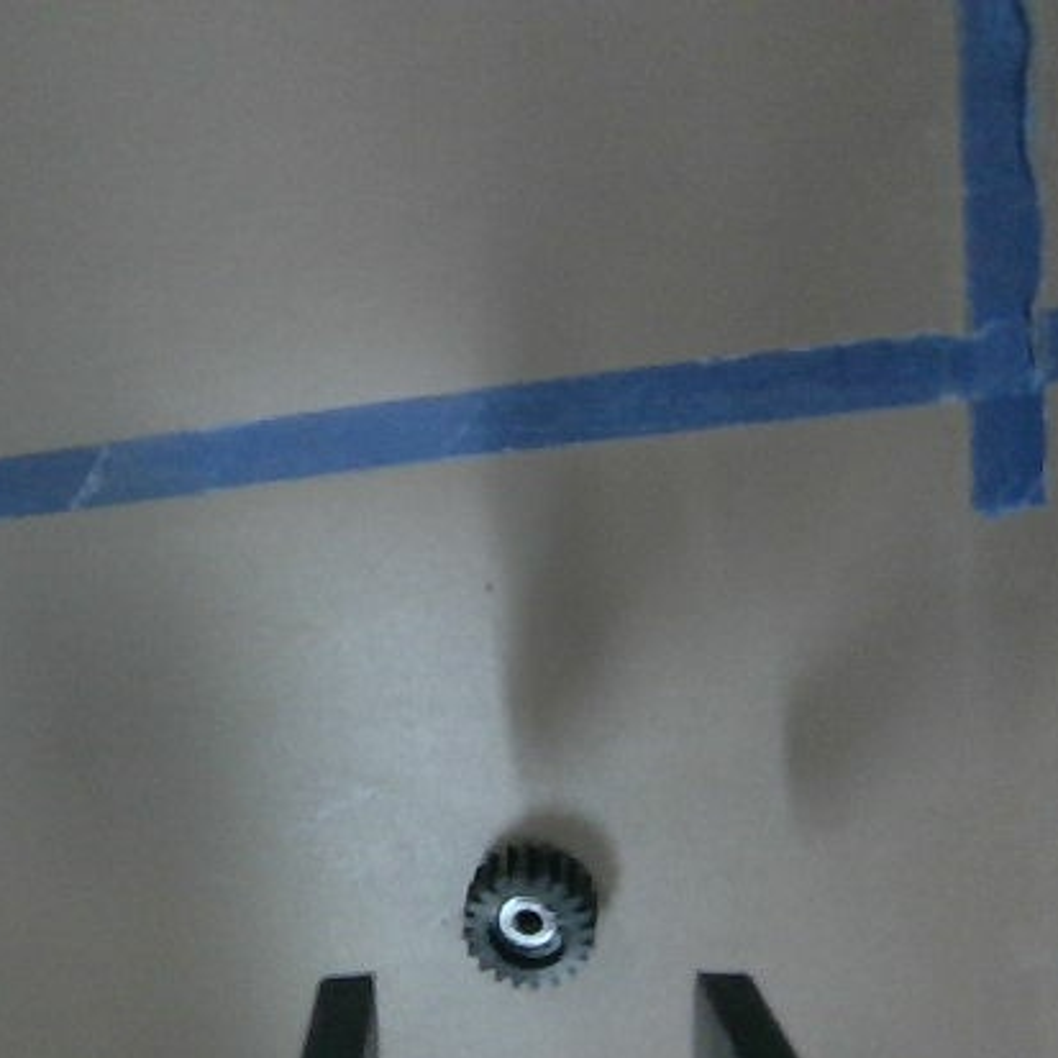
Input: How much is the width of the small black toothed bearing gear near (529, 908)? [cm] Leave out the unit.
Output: 2.2
